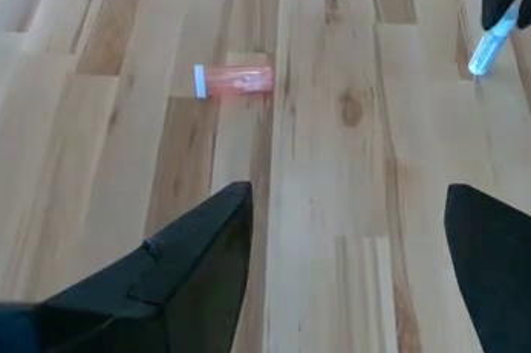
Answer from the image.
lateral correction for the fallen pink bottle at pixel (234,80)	left
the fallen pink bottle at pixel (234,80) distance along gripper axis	31.3cm
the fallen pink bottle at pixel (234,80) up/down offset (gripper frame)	down 5.6cm
